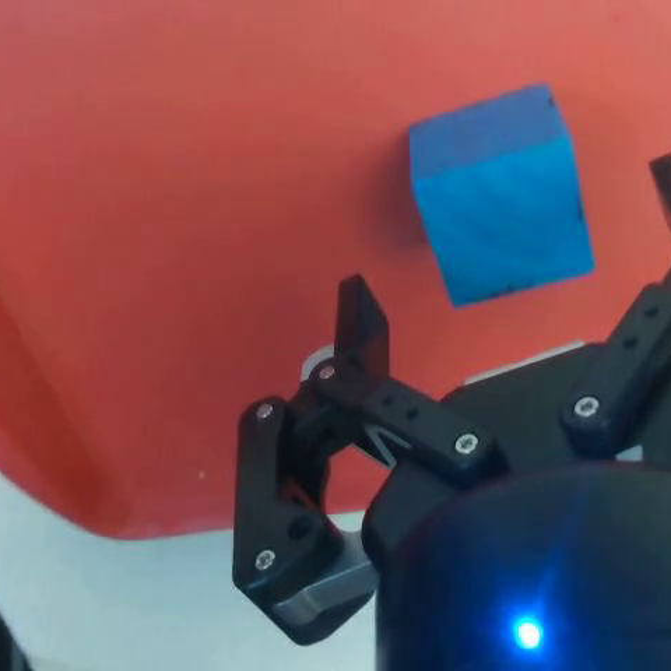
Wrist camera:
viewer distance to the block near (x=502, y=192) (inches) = 9.7
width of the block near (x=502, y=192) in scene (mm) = 46
